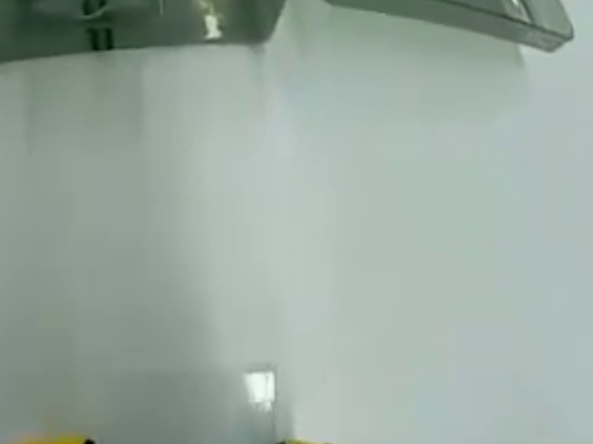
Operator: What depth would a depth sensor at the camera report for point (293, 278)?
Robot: Around 13.4 centimeters.
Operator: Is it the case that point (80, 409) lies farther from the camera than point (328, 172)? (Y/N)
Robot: N.
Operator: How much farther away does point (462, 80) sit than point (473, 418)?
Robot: Around 3.0 centimeters.
